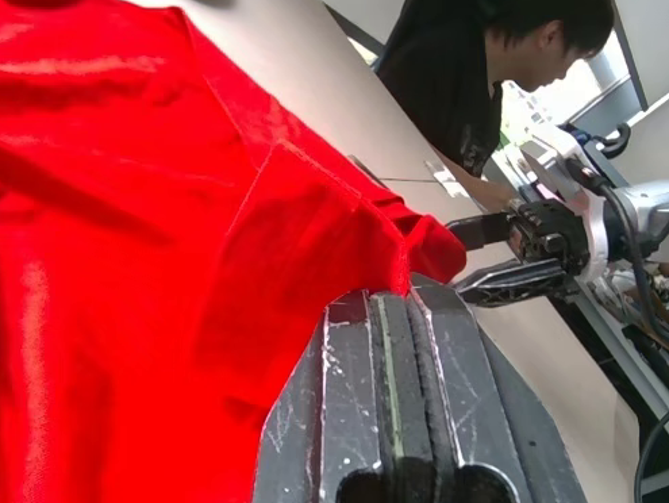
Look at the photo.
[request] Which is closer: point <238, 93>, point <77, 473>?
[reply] Point <77, 473> is nearer the lens.
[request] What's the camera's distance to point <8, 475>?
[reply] About 0.132 m.
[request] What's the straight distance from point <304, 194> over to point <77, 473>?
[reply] About 0.107 m, straight-line.
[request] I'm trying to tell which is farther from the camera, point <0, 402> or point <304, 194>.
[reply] Looks like point <0, 402>.
